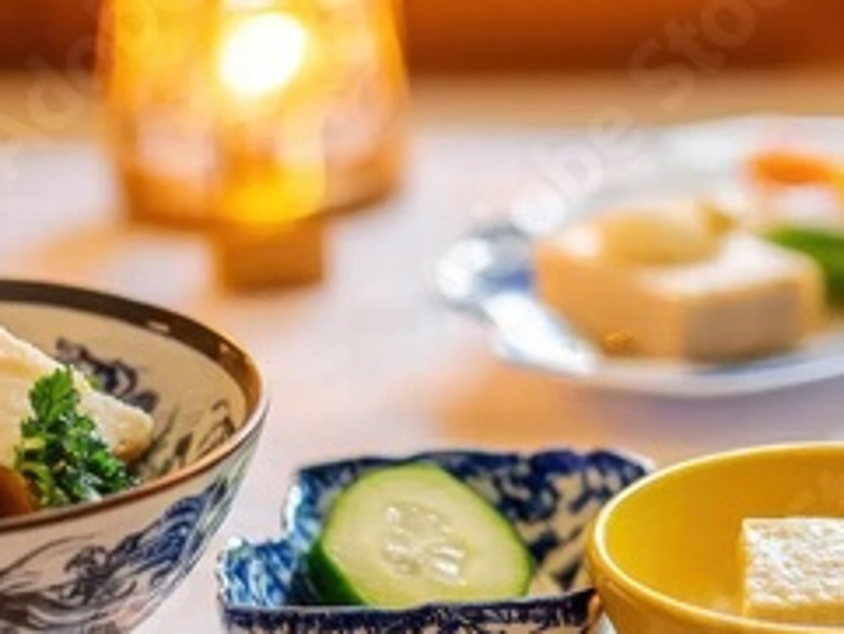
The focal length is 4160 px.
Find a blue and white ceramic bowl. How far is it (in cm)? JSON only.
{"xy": [436, 628], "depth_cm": 88.2}
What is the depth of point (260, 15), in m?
1.308
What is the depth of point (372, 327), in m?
1.177
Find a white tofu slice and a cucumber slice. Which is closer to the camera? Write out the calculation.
White tofu slice: at (681, 295), depth ≈ 114.3 cm
Cucumber slice: at (414, 544), depth ≈ 93.4 cm
Comparison: 93.4 < 114.3
Closer to the camera: cucumber slice
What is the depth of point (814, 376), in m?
1.102
